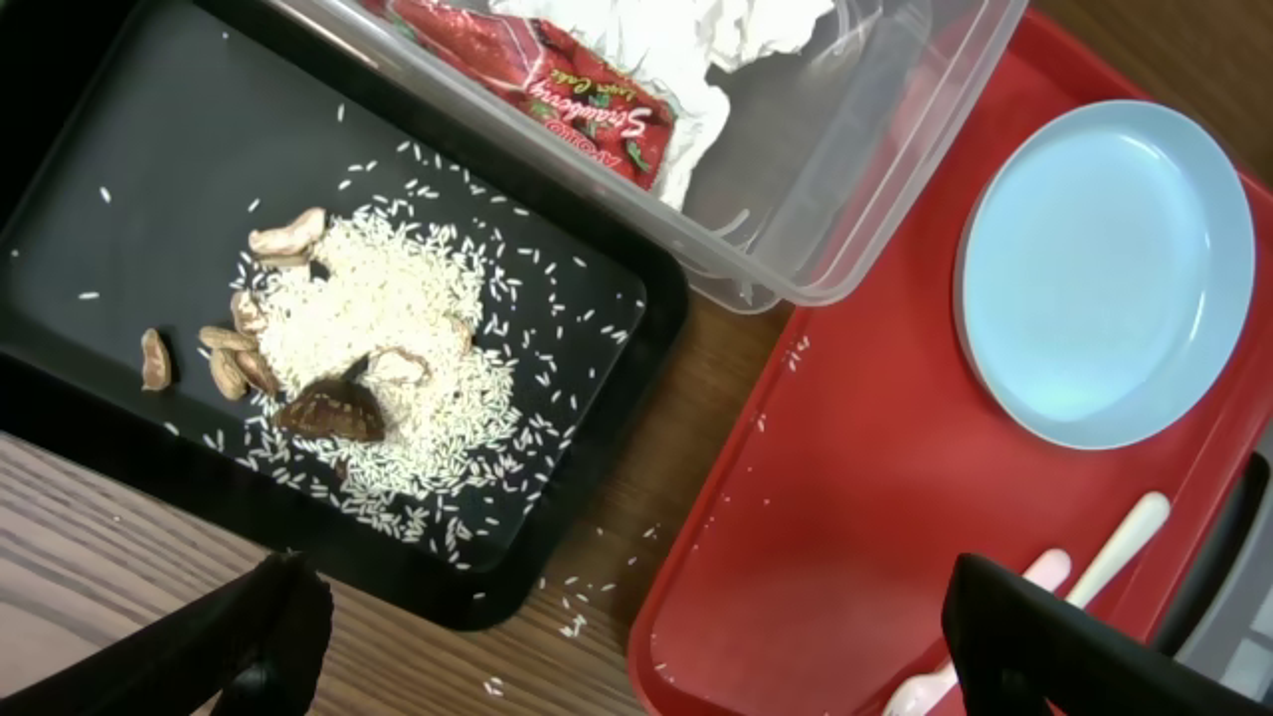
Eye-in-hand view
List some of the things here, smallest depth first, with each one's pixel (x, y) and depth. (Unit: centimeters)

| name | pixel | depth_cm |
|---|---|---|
| black baking tray | [142, 142] | 26.6 |
| red strawberry snack wrapper | [536, 66] | 26.7 |
| dried mushroom | [341, 406] | 26.9 |
| dried mushroom | [156, 358] | 27.2 |
| dried mushroom | [213, 337] | 27.5 |
| dried mushroom | [293, 239] | 27.7 |
| dried mushroom | [225, 372] | 27.7 |
| dried mushroom | [249, 319] | 27.8 |
| dried mushroom | [253, 366] | 27.8 |
| crumpled white tissue | [667, 46] | 28.6 |
| dried mushroom | [390, 364] | 28.7 |
| white rice pile | [386, 287] | 28.8 |
| clear plastic container | [822, 152] | 32.1 |
| red tray | [808, 573] | 34.8 |
| light blue plate | [1104, 275] | 36.5 |

